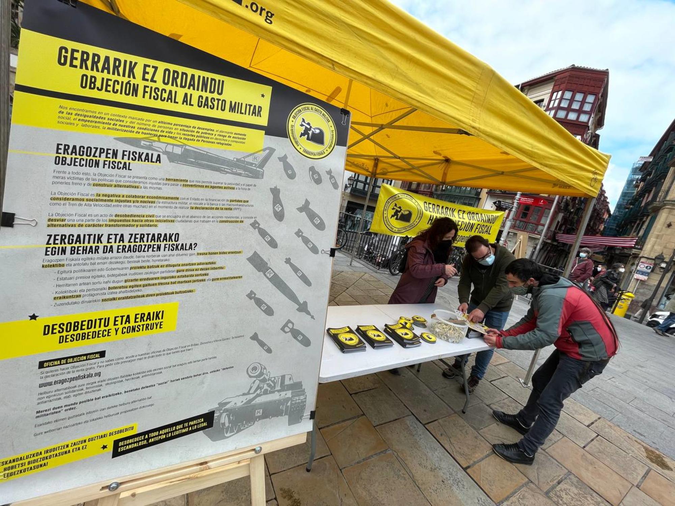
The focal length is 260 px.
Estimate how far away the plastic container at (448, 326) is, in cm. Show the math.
Opposite edges: (430, 321), (467, 332)
Physical span ≈ 34.2 cm
Span in the image = sqrt((467 - 430)^2 + (332 - 321)^2) = 39 px
Depth = focal length * physical span / span in the image = 260 * 34.2 / 39 = 228.0 cm
